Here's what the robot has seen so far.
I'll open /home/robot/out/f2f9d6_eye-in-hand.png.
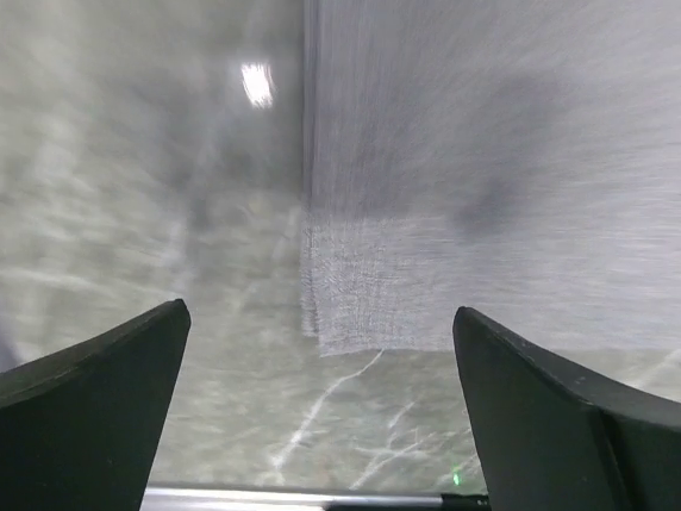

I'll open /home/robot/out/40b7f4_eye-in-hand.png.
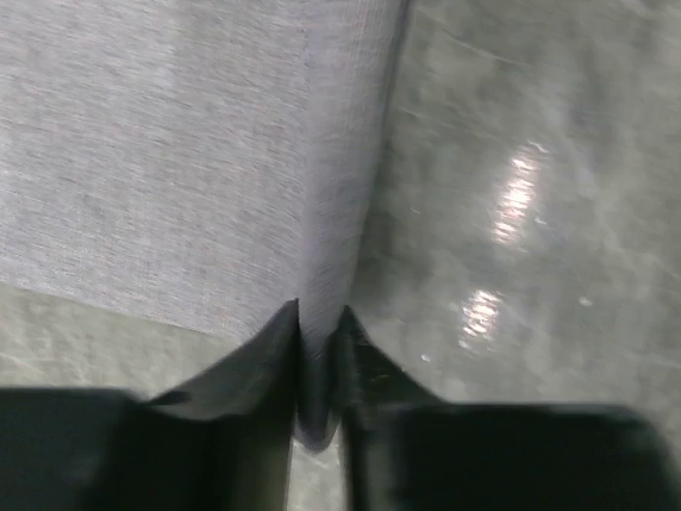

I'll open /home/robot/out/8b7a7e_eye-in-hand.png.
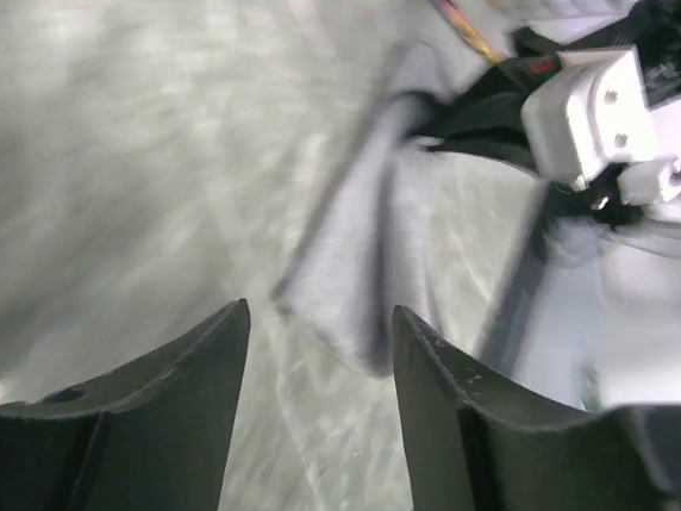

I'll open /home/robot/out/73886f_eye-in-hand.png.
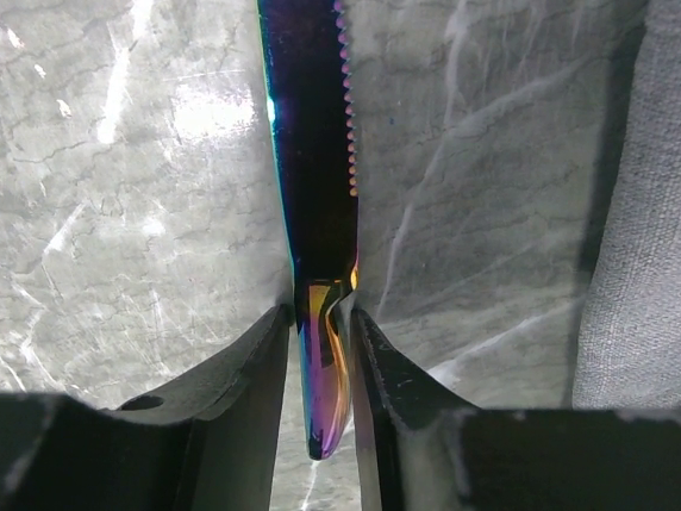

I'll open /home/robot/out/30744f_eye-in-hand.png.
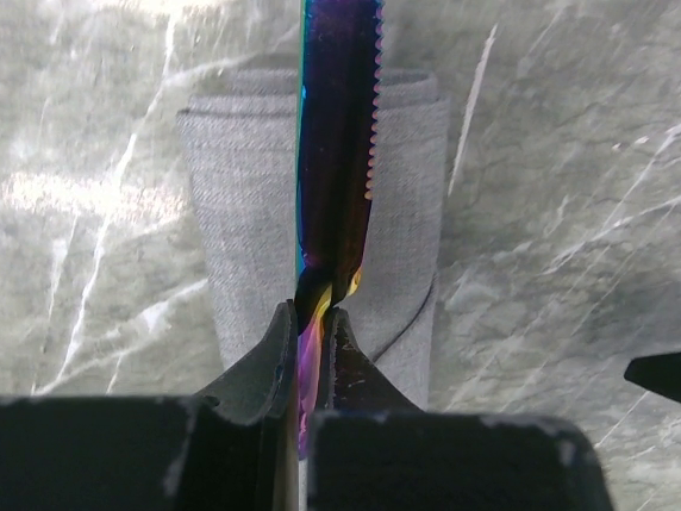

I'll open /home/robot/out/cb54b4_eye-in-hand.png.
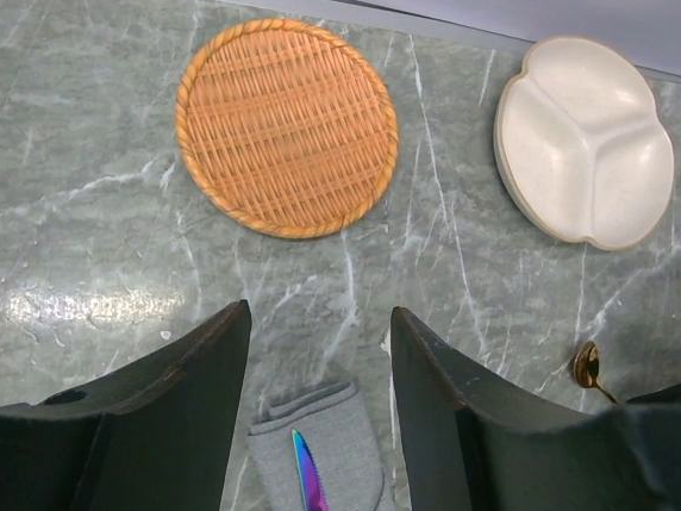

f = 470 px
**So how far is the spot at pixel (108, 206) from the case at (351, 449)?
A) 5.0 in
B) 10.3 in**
B)

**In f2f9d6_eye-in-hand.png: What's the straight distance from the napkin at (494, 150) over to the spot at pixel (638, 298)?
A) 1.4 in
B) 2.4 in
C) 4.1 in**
C)

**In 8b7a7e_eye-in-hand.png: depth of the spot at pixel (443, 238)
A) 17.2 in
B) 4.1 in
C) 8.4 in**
A)

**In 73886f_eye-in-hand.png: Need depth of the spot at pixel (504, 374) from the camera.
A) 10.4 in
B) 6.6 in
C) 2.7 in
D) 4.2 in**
B)

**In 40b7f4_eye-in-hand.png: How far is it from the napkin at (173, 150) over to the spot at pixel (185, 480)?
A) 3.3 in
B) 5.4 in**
B)

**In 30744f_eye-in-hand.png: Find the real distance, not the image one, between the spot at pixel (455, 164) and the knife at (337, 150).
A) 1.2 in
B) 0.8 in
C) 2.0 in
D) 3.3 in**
D)

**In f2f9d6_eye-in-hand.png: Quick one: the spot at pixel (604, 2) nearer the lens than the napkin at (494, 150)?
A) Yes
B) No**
A)

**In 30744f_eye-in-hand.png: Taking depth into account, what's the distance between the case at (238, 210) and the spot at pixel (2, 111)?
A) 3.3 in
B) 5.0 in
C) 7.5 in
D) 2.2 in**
A)

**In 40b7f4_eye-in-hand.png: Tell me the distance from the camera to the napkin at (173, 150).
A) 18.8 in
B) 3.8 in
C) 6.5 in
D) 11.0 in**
C)

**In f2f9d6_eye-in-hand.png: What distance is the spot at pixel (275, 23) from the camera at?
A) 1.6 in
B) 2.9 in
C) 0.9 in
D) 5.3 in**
D)

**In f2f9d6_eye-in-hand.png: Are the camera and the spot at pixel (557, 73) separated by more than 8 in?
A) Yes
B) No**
B)

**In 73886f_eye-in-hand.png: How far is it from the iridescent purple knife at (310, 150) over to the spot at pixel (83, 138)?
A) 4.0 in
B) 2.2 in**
B)

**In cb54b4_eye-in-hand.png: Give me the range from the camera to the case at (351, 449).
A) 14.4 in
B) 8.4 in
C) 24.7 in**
A)

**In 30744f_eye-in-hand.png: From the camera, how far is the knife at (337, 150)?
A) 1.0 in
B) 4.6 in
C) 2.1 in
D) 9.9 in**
B)

